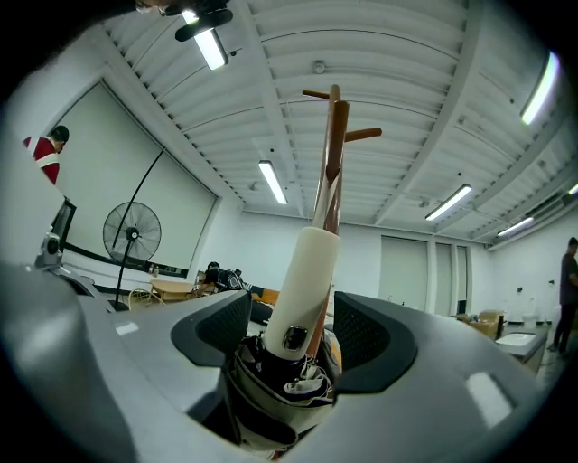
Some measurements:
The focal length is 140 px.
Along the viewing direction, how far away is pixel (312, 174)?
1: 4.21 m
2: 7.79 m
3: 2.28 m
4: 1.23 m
3
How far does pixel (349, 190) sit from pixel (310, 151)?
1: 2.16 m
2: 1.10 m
2
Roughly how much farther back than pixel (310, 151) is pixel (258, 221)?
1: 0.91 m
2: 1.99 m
2
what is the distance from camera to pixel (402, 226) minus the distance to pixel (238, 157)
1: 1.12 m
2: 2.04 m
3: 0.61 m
3
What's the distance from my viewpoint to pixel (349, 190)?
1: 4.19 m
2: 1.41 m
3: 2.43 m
3
